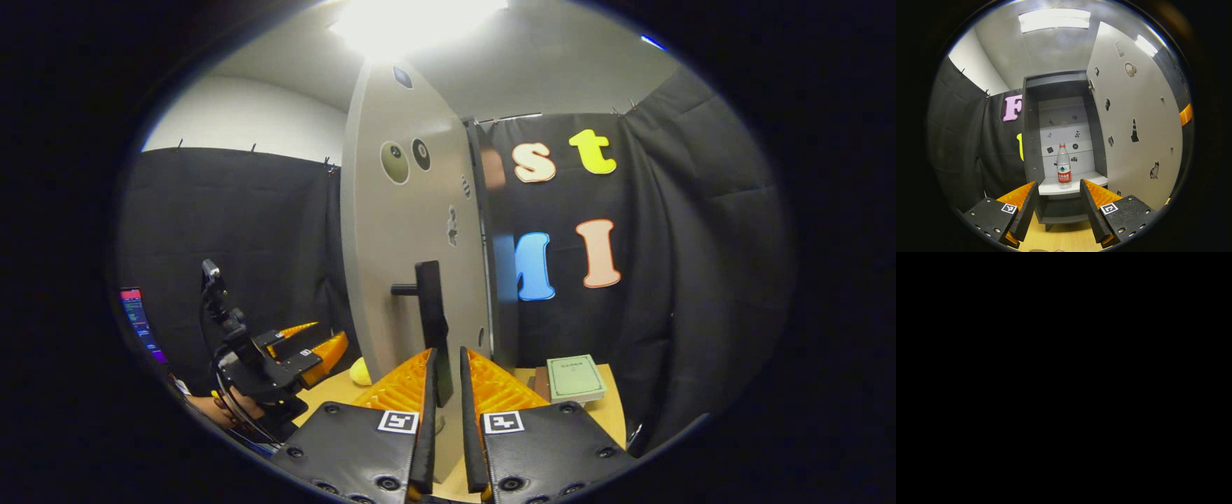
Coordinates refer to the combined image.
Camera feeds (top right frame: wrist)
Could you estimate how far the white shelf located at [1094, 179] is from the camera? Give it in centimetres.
50.8 centimetres
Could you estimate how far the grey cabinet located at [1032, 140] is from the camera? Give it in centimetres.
57.2 centimetres
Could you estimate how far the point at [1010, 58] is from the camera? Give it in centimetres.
212.1 centimetres
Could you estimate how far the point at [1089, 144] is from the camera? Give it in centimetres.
75.3 centimetres
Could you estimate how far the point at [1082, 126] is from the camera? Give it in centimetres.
78.5 centimetres
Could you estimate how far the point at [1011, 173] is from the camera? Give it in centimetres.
83.8 centimetres
